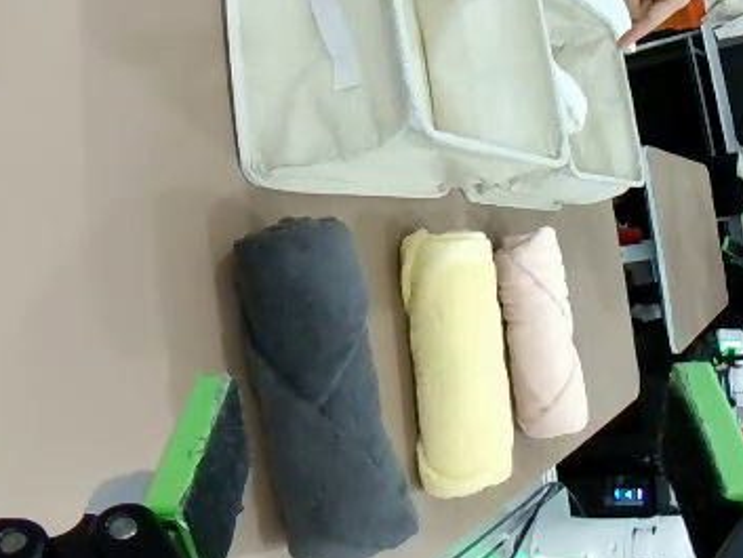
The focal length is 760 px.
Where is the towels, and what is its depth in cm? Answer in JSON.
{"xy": [323, 386], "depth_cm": 42.0}
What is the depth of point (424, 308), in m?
0.598
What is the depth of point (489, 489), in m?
0.689
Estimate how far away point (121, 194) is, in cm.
39.2
